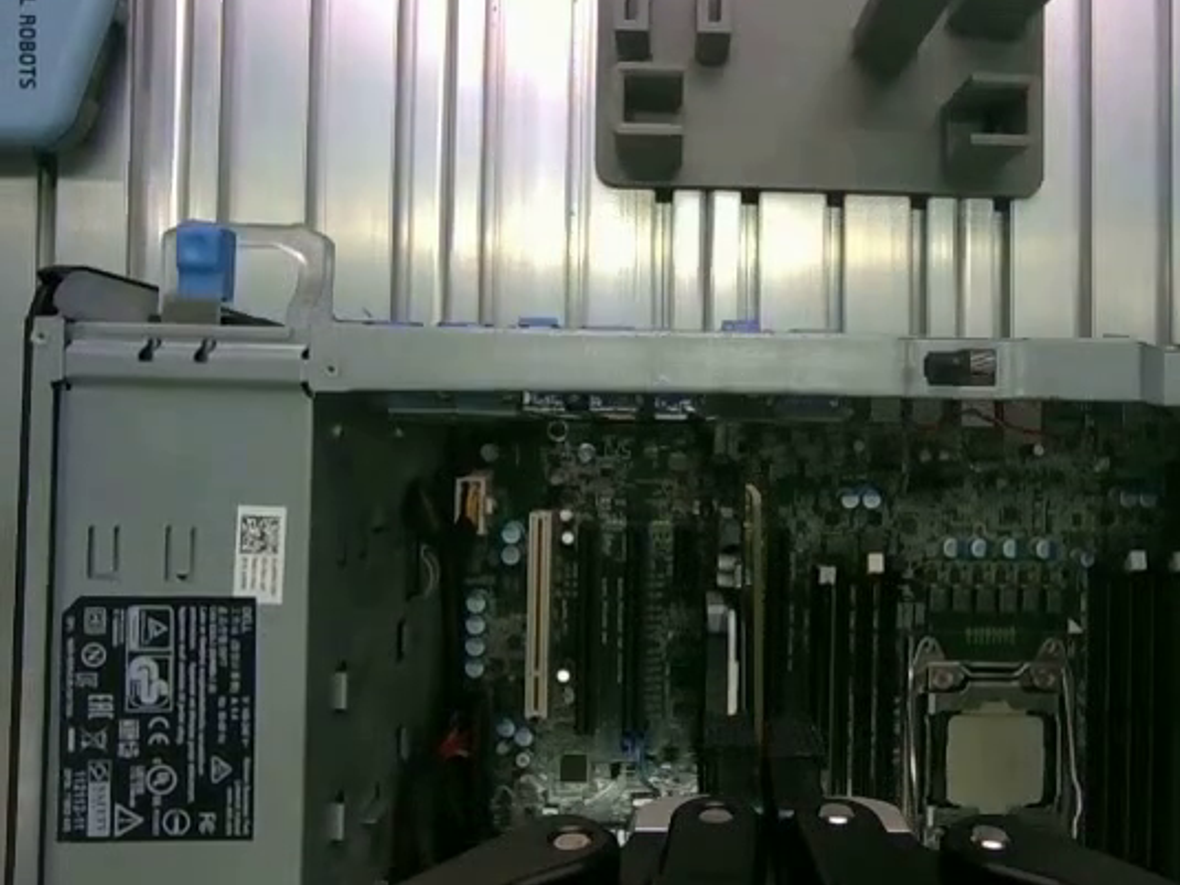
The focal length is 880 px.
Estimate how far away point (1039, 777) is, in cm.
37.8
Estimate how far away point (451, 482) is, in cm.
36.2
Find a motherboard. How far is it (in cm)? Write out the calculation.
Pixel: (861, 568)
Opposite edges: (461, 611), (1087, 616)
Size in pixels = sqrt((1087 - 461)^2 + (616 - 611)^2) = 626 px
True size: about 27.5 cm
Distance from the camera = focal length * true size / size in pixels = 880 * 27.5 / 626 = 38.7 cm
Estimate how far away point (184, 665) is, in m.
0.23
